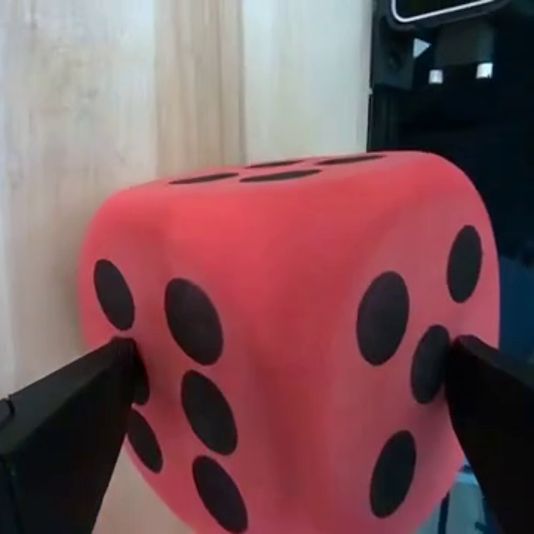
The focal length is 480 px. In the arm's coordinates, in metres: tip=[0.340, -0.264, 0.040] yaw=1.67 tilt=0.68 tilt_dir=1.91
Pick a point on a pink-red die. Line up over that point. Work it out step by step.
Pink-red die: at (282, 334)
Where the gripper would land: (287, 355)
Offset right in the picture ≈ -0.023 m
Offset up in the picture ≈ 0.016 m
Picture right, in the arm's axes = (cos(yaw), sin(yaw)) = (cos(1.67), sin(1.67)) = (-0.099, 0.995)
Picture up, in the arm's axes = (-sin(yaw), cos(yaw)) = (-0.995, -0.099)
Move = offset right · picture right + offset up · picture up = -0.023 · (-0.099, 0.995) + 0.016 · (-0.995, -0.099) = (-0.014, -0.024) m
Target = tip + move = (0.340, -0.264) + (-0.014, -0.024) = (0.326, -0.288) m
Distance to move = √((-0.014)² + (-0.024)²) = 0.028 m
Lined up already (within 0.02 m)? 0.028 ≥ 0.02, so no
